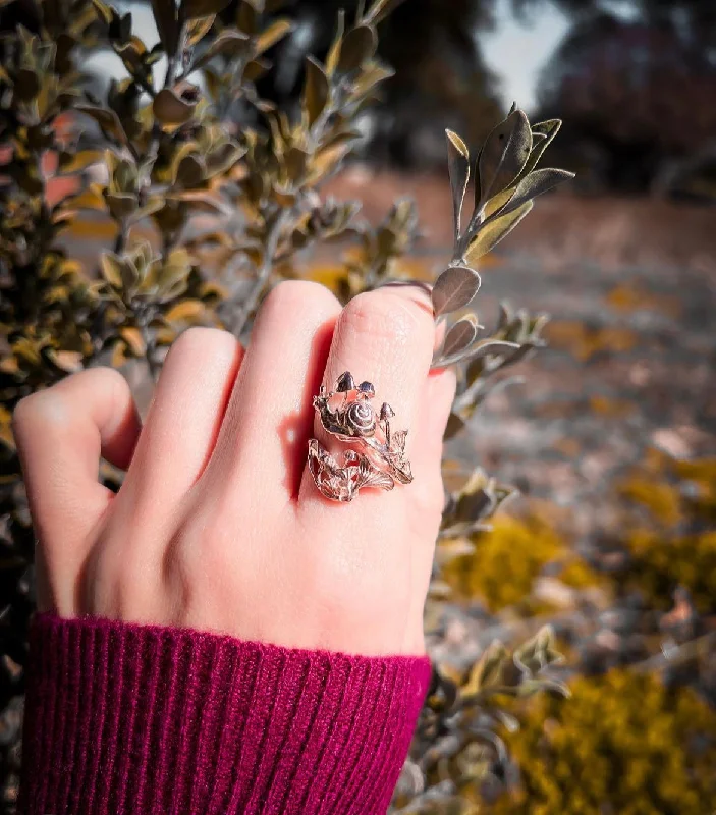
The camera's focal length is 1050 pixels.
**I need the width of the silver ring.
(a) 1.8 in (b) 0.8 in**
(b)

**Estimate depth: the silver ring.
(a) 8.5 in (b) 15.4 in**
(a)

